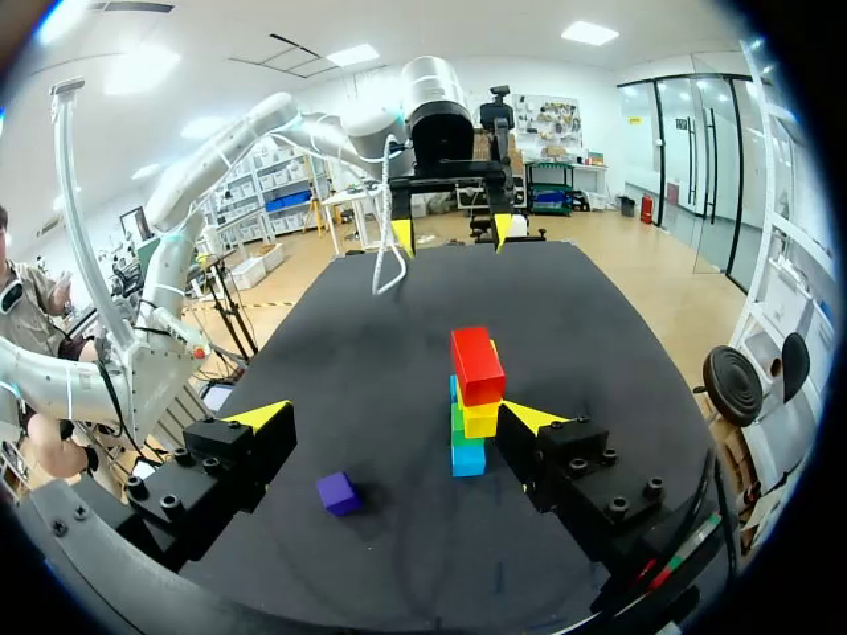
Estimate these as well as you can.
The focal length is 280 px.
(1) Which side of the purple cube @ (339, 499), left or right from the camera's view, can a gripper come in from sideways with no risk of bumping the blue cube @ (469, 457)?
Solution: left
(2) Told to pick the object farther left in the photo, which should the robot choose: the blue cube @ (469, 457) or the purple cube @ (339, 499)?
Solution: the purple cube
